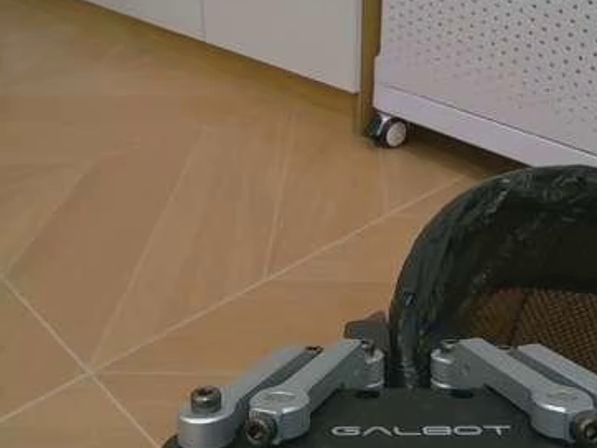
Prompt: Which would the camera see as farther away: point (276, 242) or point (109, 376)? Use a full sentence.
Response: Given point (276, 242) and point (109, 376), the farther one from the lens is point (276, 242).

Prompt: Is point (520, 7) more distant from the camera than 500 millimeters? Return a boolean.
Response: true

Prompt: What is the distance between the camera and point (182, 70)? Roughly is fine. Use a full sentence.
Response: Seen from the camera, point (182, 70) lies at a depth of 1344 millimeters.

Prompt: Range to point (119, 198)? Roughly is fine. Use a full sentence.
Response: The depth of point (119, 198) is 896 millimeters.

